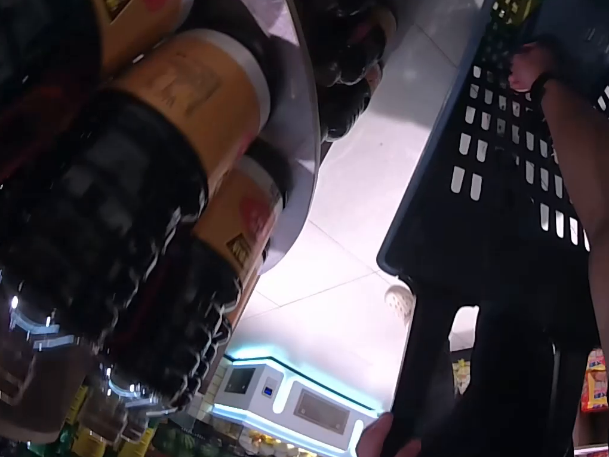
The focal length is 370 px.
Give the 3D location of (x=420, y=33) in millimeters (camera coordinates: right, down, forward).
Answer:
(261, -462, 745)

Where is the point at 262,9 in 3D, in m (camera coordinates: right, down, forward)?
(-0.037, -0.165, 0.242)

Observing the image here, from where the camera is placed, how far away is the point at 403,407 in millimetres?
346

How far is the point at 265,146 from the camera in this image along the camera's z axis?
1.126 feet

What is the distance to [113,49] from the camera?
0.171m

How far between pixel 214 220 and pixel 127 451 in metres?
0.410

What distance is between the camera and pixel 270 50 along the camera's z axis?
265mm

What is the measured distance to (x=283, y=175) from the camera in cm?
36.5

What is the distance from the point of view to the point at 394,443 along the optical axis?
1.086 ft

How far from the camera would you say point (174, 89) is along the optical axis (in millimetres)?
195

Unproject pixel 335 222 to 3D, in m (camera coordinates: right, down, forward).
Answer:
(0.109, -0.023, 1.298)

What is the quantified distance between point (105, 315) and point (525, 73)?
56.6 centimetres

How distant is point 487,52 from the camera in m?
0.646

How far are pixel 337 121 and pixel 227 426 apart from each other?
279.5 cm

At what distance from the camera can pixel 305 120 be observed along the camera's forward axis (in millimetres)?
315
